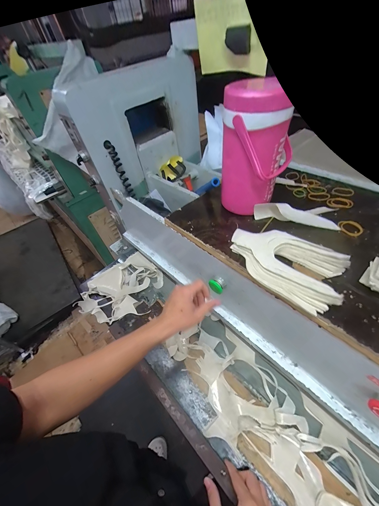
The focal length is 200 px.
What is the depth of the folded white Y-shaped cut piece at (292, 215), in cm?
45.2
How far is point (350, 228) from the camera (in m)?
0.418
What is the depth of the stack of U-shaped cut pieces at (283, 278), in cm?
36.5
